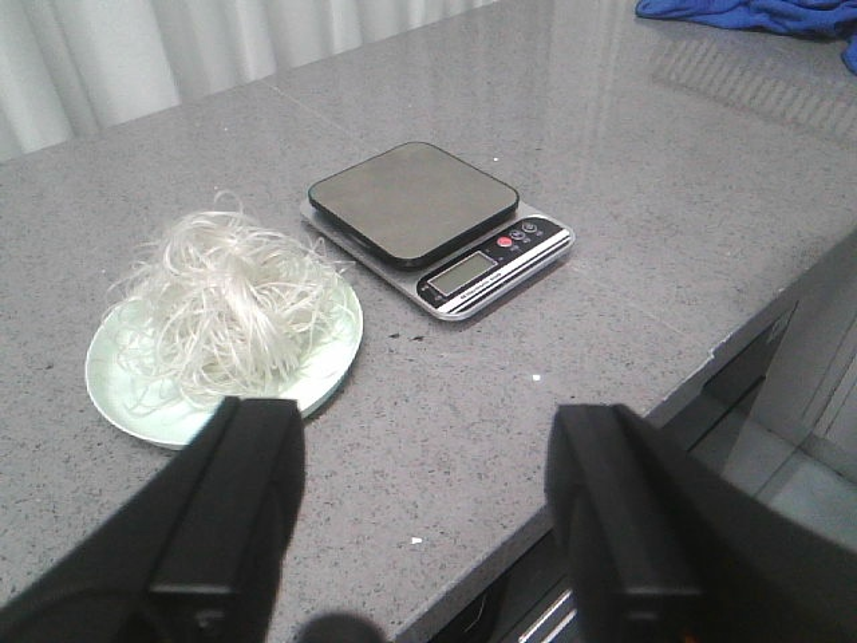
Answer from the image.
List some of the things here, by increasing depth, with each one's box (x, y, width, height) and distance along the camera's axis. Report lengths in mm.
white string bundle: [116, 206, 232, 201], 404 mm
light green plate: [86, 280, 277, 169], 428 mm
digital kitchen scale: [301, 143, 273, 179], 502 mm

